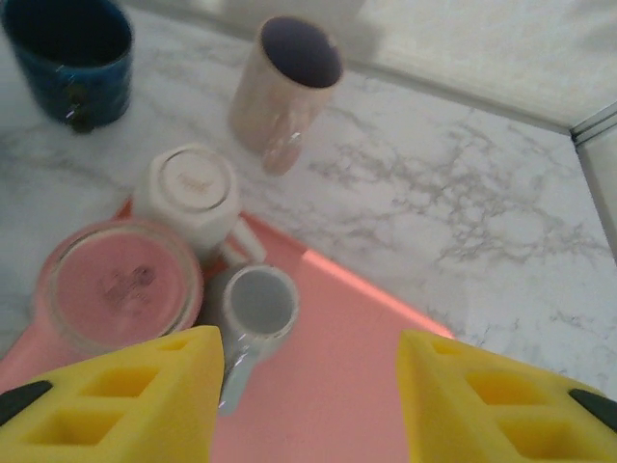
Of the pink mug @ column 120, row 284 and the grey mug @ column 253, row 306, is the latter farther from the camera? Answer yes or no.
Yes
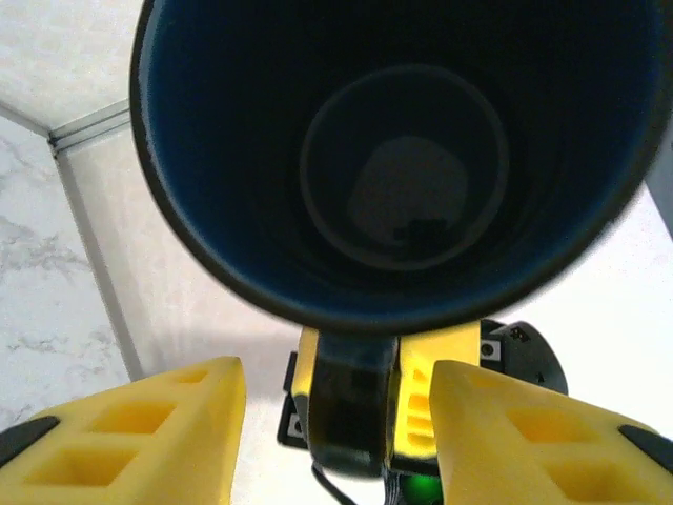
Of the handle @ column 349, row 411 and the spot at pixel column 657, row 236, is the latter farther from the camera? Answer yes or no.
Yes
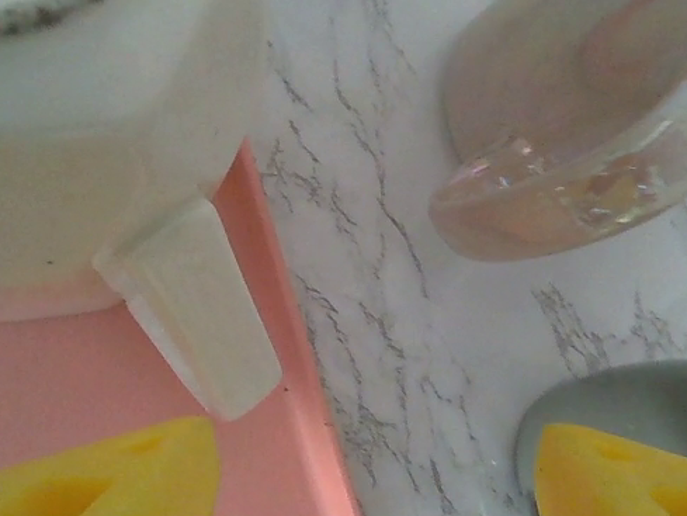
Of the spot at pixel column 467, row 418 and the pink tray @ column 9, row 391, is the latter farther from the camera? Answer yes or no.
No
